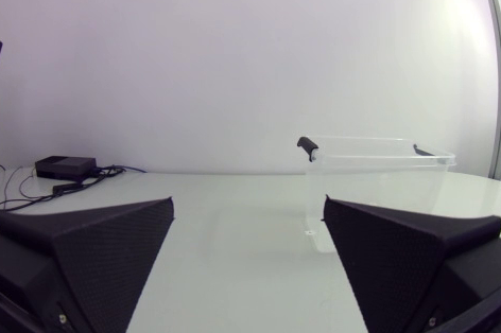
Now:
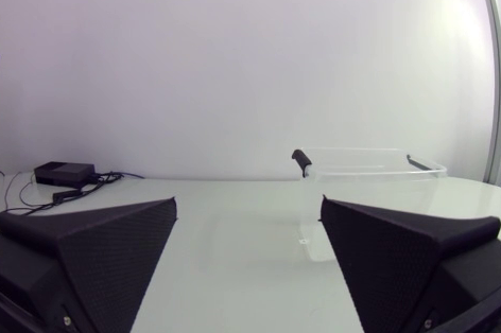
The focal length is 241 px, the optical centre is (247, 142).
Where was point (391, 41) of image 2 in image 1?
[394, 35]
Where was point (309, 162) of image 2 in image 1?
[315, 147]
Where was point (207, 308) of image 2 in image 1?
[207, 300]
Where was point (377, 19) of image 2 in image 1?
[380, 13]
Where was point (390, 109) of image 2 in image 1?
[394, 103]
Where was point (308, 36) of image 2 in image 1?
[311, 29]
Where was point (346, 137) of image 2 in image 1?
[350, 131]
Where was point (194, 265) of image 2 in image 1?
[195, 257]
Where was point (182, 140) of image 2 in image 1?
[184, 133]
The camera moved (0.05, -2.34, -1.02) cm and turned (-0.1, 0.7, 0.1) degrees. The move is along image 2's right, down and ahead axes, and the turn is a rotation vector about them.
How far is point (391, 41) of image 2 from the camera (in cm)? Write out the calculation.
In image 1: (394, 35)
Lens distortion: too large to triangulate
Depth ~ 74.8 cm
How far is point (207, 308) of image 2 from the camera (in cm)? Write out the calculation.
In image 1: (207, 300)
Lens distortion: too large to triangulate
Depth ~ 27.8 cm
